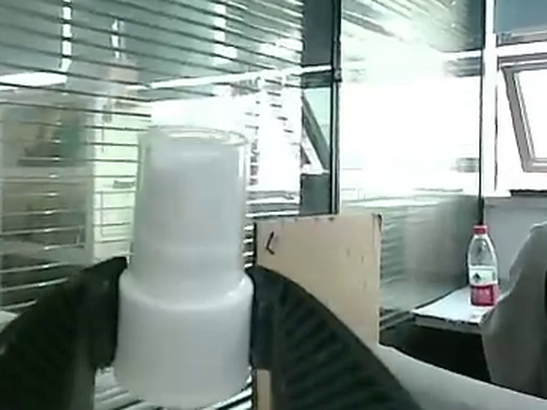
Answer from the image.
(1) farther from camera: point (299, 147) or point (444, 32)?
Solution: point (444, 32)
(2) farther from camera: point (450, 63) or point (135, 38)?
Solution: point (450, 63)
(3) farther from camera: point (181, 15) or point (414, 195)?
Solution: point (414, 195)
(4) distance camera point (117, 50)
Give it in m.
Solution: about 0.799 m
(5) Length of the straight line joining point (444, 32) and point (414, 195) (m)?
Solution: about 0.387 m
